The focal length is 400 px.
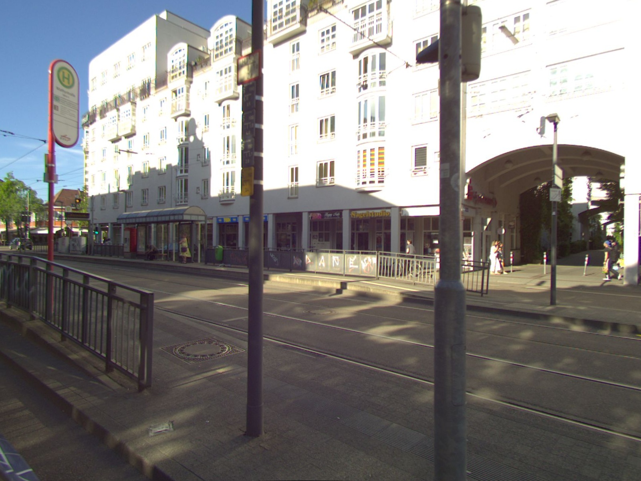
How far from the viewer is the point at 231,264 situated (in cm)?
1932

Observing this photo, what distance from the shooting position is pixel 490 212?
79.3ft

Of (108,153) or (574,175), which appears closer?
(574,175)

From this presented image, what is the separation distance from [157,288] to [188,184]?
2373 cm

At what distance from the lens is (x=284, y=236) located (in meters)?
31.7

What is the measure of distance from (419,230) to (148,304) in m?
18.0

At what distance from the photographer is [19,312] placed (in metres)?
6.47

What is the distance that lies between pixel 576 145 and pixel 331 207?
42.0ft

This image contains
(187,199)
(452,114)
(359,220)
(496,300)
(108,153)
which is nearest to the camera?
(452,114)

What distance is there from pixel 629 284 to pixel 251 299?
577 inches

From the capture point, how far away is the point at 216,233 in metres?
32.4

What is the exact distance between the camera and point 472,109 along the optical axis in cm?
208

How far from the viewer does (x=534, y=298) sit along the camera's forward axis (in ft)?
39.2

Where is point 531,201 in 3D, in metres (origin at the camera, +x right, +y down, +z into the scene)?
(14.93, -2.66, 28.77)

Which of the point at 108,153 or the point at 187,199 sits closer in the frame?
the point at 187,199

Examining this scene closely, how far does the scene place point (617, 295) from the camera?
13.6 meters

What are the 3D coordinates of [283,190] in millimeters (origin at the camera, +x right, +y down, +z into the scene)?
(-2551, -3320, 27554)

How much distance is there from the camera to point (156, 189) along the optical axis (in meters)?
38.6

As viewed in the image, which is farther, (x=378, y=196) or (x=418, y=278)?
(x=378, y=196)

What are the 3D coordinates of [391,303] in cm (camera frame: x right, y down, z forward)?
(186, 160, 1058)

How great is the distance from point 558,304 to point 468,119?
379 inches

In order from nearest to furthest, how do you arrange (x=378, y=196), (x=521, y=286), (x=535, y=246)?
1. (x=521, y=286)
2. (x=378, y=196)
3. (x=535, y=246)

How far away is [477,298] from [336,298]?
12.6 feet
